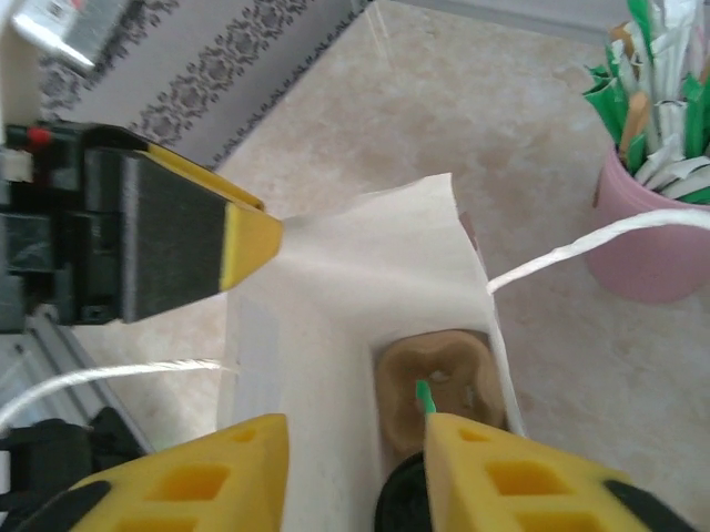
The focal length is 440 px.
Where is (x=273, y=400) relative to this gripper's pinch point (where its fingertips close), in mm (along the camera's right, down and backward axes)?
(-41, 29, -123)

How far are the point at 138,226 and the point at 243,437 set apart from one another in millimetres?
97

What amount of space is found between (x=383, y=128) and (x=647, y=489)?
480mm

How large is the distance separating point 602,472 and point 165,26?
689 mm

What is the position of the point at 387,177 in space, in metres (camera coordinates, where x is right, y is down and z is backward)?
(0.041, -0.117, -0.548)

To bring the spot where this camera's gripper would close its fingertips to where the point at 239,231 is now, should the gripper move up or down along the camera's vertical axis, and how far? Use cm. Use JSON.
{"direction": "up", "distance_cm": 5.0}

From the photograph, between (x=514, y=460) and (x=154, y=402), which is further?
(x=154, y=402)

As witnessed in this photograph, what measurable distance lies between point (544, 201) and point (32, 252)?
454 mm

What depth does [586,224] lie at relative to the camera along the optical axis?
0.441 metres

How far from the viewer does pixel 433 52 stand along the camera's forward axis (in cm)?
62.0

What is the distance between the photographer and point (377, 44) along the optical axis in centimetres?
66.7

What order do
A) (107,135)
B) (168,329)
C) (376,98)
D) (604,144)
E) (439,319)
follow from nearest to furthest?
(107,135), (439,319), (604,144), (168,329), (376,98)

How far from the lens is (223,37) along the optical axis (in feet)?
2.102

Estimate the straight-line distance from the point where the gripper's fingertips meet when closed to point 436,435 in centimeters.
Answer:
1.9

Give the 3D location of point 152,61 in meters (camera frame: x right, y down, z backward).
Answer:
(-0.275, -0.285, -0.587)

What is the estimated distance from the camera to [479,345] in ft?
1.232

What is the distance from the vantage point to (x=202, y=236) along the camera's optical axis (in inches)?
6.24

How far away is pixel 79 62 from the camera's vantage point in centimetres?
14.6

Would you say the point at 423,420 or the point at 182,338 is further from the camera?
the point at 182,338

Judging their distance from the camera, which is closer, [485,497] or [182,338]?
[485,497]

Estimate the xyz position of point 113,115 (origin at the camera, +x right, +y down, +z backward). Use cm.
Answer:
(-32.7, -21.0, -58.5)

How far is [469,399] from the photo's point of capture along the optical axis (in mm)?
377

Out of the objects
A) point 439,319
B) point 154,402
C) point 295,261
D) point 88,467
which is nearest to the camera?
point 295,261

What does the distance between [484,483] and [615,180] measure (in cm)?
30.4

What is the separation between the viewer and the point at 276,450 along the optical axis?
0.083 meters

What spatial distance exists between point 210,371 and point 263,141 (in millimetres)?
347

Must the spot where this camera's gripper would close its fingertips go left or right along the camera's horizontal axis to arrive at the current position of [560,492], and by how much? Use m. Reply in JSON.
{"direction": "right", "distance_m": 0.030}
